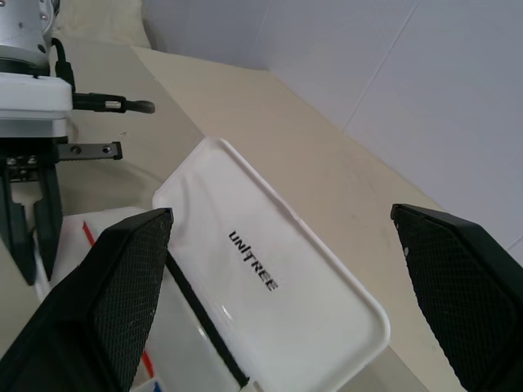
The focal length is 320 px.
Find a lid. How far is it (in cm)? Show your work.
Position in the image: (297, 320)
Opposite edges: (211, 319), (309, 229)
Apparent size = √((309 − 211)² + (319 − 229)²) = 133 px
Actual size ≈ 9.5 cm
Distance = focal length × actual size ÷ apparent size = 320 × 9.5 ÷ 133 = 22.9 cm
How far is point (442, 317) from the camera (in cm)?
7.5
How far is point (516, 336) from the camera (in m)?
0.056
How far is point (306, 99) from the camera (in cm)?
88.5
